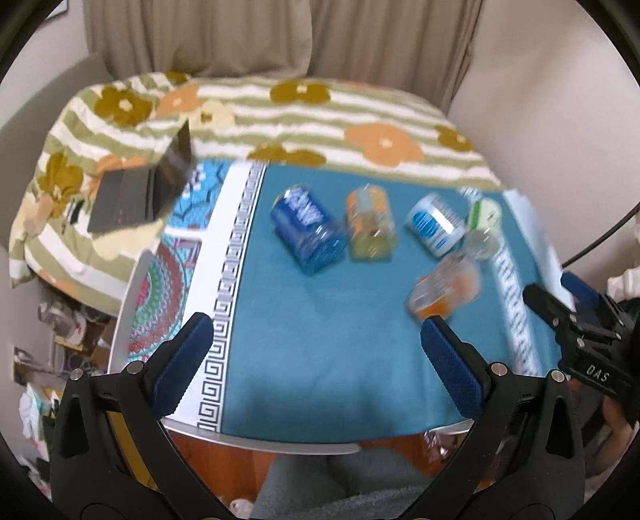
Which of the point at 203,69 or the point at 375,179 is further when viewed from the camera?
the point at 203,69

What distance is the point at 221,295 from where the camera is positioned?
0.909 ft

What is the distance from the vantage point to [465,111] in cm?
107.4

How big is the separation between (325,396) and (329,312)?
9.9cm

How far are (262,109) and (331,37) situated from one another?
2.160 ft

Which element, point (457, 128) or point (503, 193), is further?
point (457, 128)

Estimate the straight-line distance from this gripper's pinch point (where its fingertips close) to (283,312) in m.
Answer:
0.157

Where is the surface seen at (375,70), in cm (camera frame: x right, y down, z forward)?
(32.7, -101.5, 114.8)

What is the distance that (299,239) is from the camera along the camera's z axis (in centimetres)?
27.5

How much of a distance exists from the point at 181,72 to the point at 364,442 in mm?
1734

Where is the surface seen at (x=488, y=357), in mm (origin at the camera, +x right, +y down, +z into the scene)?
(239, 159, 261)

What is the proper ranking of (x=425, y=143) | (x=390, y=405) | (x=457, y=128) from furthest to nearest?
(x=457, y=128) > (x=425, y=143) > (x=390, y=405)

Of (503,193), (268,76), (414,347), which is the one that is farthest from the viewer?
(268,76)

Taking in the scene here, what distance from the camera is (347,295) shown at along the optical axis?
0.973ft

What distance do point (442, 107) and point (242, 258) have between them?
152.7cm

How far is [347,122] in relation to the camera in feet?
2.784

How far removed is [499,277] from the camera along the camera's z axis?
33.5 centimetres

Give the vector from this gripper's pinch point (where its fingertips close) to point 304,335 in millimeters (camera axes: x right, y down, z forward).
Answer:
(-16, 67, 133)

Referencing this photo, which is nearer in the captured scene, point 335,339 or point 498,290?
point 335,339

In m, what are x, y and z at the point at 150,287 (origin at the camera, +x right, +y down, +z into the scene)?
(-0.212, 0.053, 0.256)

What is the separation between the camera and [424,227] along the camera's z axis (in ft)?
1.058

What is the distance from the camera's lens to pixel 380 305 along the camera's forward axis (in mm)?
293

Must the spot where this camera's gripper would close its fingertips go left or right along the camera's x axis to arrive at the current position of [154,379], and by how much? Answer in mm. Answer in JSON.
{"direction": "left", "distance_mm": 53}

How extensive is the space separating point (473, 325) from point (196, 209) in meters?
0.442

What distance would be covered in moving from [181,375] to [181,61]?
63.10 inches

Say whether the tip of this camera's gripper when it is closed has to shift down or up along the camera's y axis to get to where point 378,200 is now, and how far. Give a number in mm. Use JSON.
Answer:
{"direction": "up", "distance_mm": 93}

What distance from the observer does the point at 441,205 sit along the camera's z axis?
320mm
